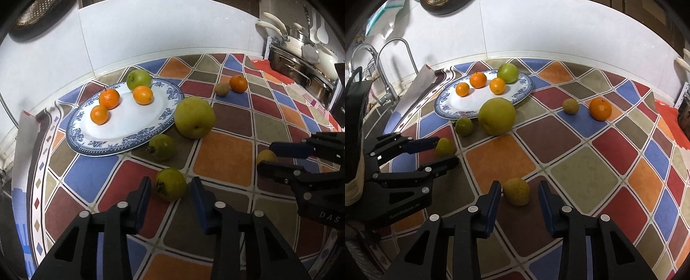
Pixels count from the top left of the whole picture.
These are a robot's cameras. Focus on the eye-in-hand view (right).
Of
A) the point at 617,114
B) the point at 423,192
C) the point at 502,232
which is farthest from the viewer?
the point at 617,114

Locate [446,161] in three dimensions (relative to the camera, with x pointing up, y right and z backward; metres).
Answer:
(-0.016, -0.085, -0.138)

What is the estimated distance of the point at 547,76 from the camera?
0.973 feet

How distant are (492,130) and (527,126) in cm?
5.4

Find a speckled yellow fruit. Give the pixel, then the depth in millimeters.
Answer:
(517,191), 114 millimeters

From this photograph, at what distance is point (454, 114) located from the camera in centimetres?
20.4

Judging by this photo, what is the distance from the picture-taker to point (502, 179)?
14.4cm

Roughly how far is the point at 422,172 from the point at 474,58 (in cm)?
37.8

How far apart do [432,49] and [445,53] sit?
6.4 centimetres

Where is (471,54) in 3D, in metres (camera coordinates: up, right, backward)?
(0.293, -0.151, -0.318)

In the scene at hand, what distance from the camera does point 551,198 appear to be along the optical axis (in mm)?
90

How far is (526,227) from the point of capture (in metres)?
0.111

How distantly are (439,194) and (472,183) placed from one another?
47mm

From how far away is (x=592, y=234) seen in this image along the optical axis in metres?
0.060

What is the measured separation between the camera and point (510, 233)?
10.8cm

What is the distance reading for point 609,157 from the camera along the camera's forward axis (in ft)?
0.501

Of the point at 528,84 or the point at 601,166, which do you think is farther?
the point at 528,84

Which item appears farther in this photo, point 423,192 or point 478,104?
point 478,104
